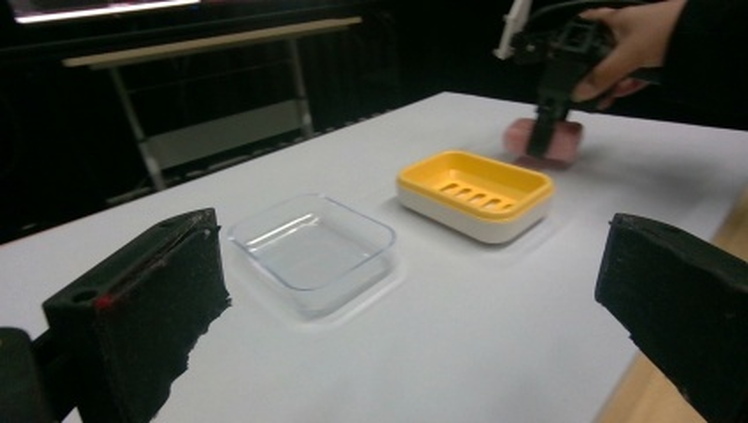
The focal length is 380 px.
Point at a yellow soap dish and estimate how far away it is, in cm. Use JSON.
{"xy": [475, 191], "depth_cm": 38.6}
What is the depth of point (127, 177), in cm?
169.4
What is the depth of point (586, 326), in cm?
24.0
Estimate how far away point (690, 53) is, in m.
0.309
